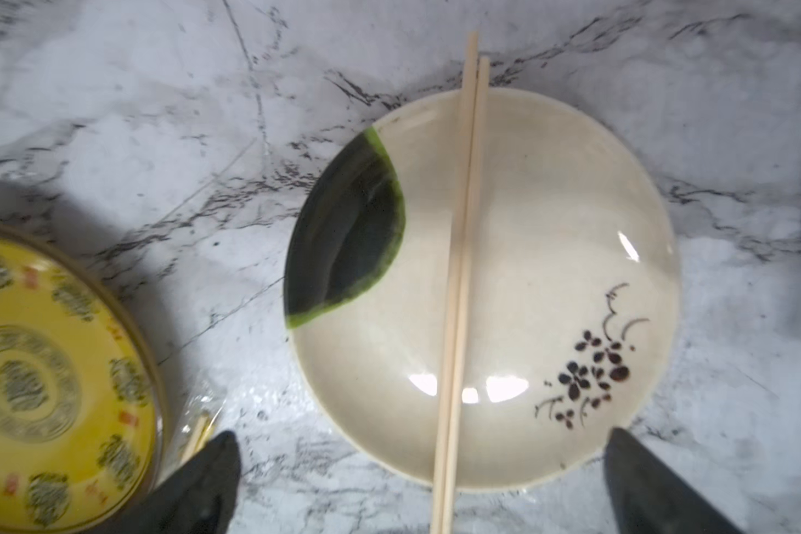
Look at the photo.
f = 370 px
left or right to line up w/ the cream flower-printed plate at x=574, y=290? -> Right.
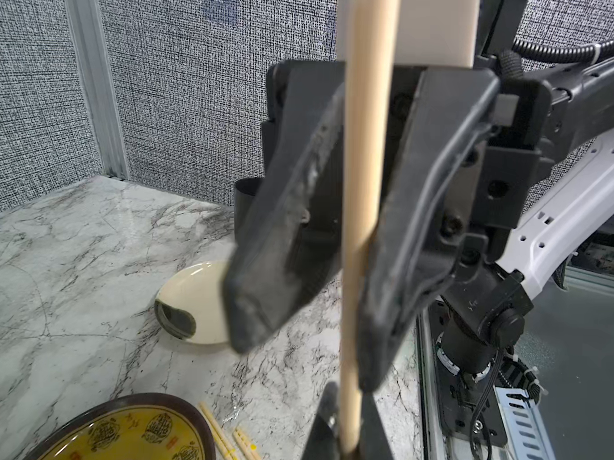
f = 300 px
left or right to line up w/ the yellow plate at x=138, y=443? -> Left.
